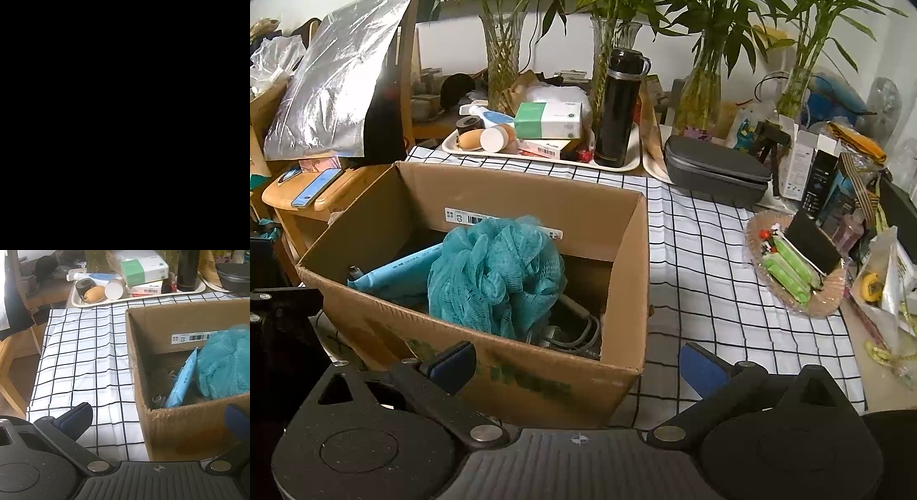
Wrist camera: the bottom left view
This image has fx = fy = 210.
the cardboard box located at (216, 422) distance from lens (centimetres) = 17
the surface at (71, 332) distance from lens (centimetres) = 52
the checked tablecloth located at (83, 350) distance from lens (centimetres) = 47
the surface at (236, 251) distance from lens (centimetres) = 68
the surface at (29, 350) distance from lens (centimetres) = 113
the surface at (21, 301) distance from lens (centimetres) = 67
